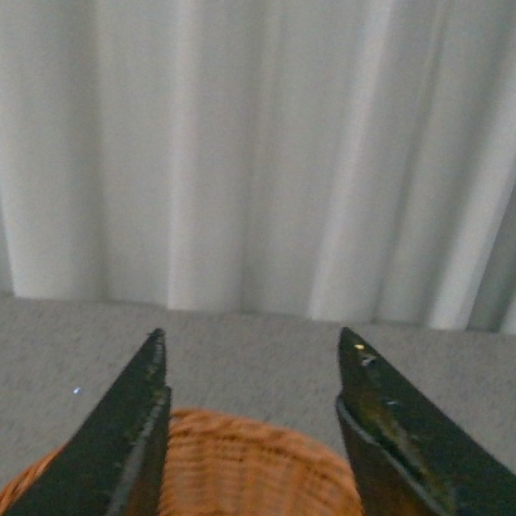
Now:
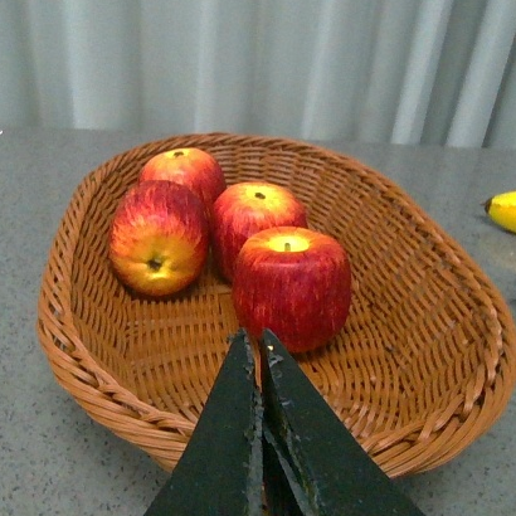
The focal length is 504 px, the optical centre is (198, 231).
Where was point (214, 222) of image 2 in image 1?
out of view
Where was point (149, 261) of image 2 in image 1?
out of view
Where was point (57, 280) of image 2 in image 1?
out of view
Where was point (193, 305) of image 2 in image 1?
out of view
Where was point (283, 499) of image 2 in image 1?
on the gripper
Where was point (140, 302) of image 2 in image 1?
out of view
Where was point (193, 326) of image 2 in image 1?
out of view
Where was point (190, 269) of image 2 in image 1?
out of view
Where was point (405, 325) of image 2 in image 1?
out of view
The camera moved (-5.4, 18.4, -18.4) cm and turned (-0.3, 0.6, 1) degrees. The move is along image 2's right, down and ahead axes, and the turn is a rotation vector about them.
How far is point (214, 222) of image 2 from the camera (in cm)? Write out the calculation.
In image 1: out of view, so can't triangulate
Estimated depth: about 33.9 cm
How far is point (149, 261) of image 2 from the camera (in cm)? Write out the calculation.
In image 1: out of view, so can't triangulate
Estimated depth: about 31.2 cm
